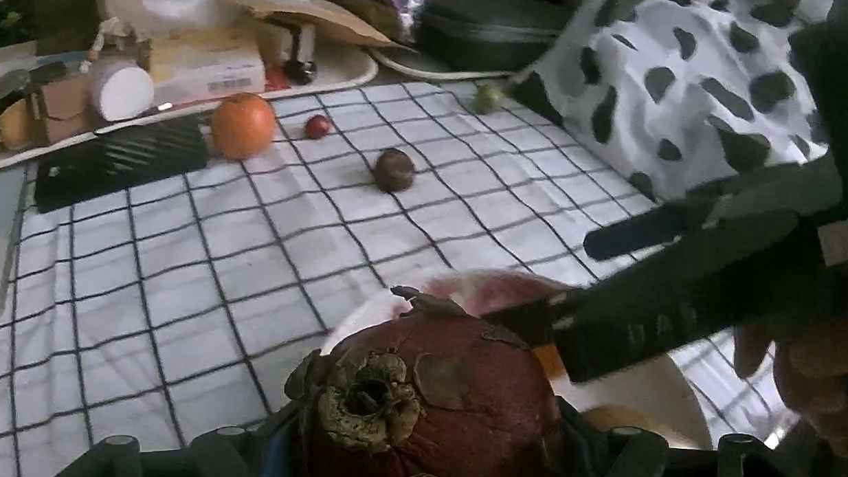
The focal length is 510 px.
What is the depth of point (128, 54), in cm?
37.7
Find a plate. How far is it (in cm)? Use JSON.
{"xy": [657, 389], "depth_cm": 25.4}
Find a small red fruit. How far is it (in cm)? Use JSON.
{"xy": [317, 126], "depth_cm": 40.0}
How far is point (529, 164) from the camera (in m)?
0.42
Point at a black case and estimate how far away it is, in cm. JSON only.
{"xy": [477, 32], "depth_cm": 48.3}
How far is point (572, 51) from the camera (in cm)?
48.8
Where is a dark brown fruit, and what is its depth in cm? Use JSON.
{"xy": [394, 172], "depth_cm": 36.3}
